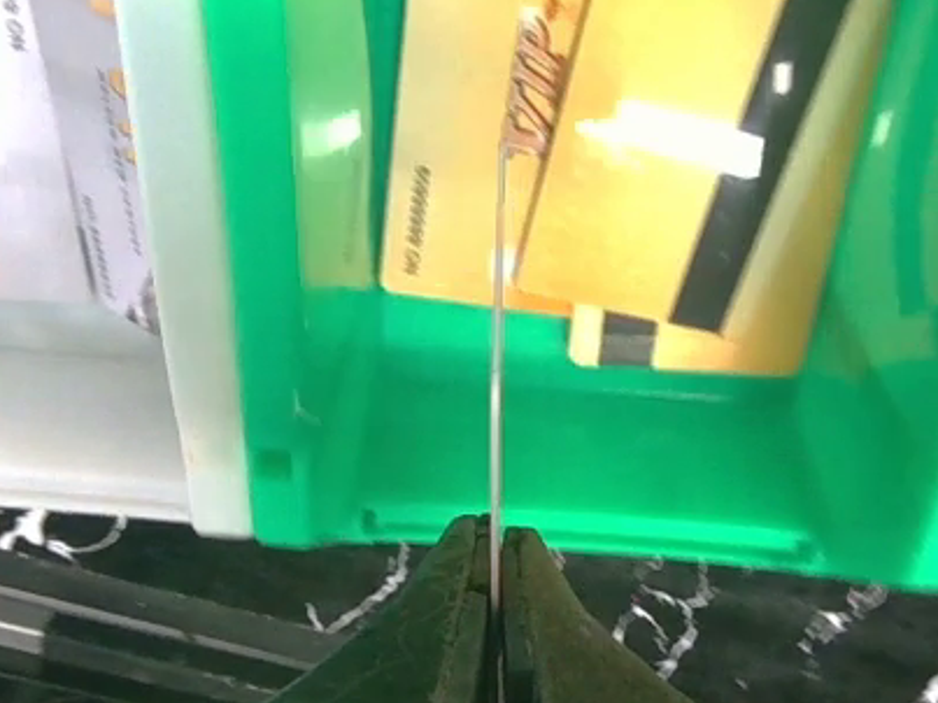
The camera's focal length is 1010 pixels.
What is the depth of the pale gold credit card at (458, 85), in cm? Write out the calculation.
Real span ≈ 3.1 cm
Opposite edges: (400, 76), (558, 103)
Span in the image = √((558 - 400)² + (103 - 76)²) = 160 px
Depth = focal length × real span / span in the image = 1010 × 3.1 / 160 = 19.6 cm
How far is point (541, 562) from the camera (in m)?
0.125
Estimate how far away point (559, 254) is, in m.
0.216
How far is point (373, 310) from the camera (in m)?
0.216
